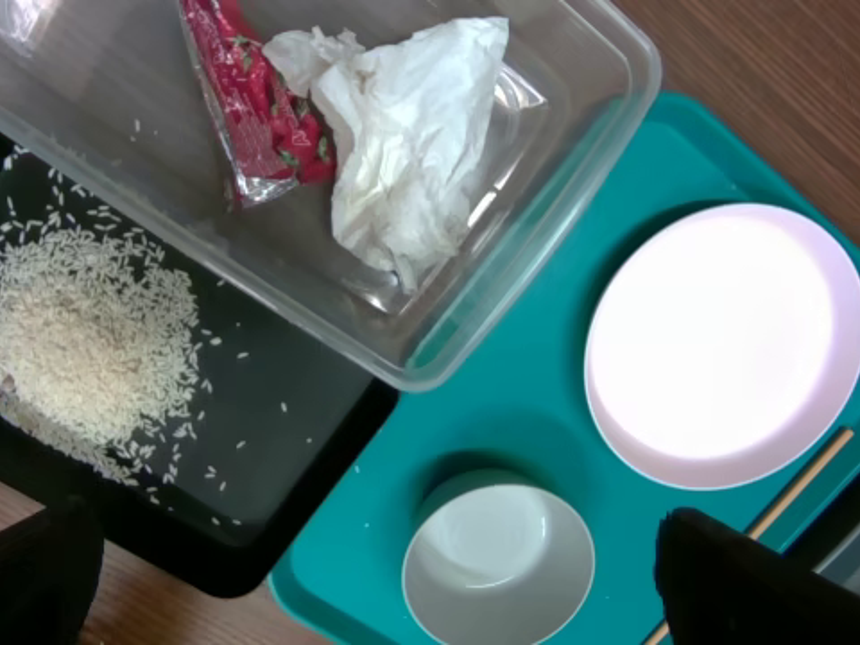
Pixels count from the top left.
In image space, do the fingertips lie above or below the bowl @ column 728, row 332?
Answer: Below.
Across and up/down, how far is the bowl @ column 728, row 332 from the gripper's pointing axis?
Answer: 9.0 in right, 4.0 in down.
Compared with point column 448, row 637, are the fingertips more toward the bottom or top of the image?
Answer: Top.
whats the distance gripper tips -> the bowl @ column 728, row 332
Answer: About 14.5 in.
